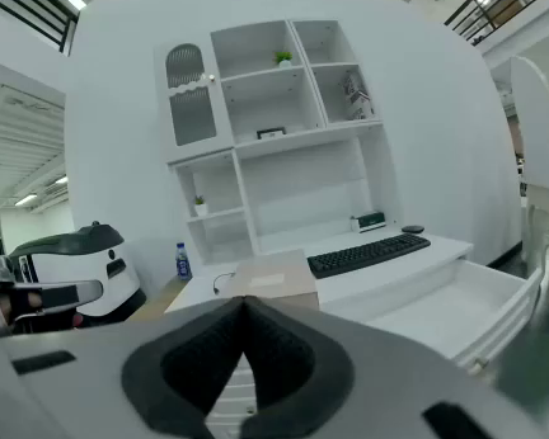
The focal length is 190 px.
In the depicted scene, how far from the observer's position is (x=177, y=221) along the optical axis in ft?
3.453

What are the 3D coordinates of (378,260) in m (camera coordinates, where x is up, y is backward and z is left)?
(-0.134, -0.591, -0.333)

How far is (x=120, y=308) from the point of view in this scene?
0.741 meters

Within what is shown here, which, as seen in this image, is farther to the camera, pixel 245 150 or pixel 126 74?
pixel 126 74

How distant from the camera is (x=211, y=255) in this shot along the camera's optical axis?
1.003 meters

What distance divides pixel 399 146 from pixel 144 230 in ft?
4.941

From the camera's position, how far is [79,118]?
935mm

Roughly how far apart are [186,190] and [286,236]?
1.855 ft

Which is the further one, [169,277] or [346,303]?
[169,277]

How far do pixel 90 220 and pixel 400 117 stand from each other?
2.053m

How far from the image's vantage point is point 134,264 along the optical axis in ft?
3.520

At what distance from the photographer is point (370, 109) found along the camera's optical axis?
798mm

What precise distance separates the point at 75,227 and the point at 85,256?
81.4 cm

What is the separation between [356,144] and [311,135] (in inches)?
16.00

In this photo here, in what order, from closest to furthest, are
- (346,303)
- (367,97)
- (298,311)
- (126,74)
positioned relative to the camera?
(298,311) < (346,303) < (367,97) < (126,74)

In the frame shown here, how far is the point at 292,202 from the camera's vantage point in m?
1.061

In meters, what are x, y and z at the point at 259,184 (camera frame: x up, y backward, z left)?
(0.192, -1.037, 0.078)

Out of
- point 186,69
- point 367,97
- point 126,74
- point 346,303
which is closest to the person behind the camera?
point 346,303

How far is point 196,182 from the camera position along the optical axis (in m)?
0.984

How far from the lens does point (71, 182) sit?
99.6cm

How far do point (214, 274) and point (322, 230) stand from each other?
60.7 centimetres

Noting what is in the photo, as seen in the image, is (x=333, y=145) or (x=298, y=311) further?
(x=333, y=145)

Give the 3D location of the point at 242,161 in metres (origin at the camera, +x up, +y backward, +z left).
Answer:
(0.320, -1.015, 0.175)
